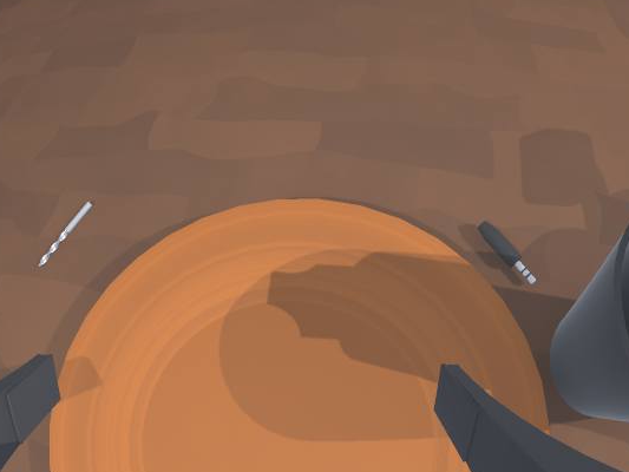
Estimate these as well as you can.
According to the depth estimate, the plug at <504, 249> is 8.5 inches from the camera.
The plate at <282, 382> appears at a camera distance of 8.0 inches.
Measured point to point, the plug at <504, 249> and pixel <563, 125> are 4.3 inches apart.
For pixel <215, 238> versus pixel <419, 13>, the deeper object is pixel <419, 13>.
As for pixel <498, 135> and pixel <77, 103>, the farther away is pixel <77, 103>.
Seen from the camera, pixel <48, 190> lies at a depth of 11.1 inches.
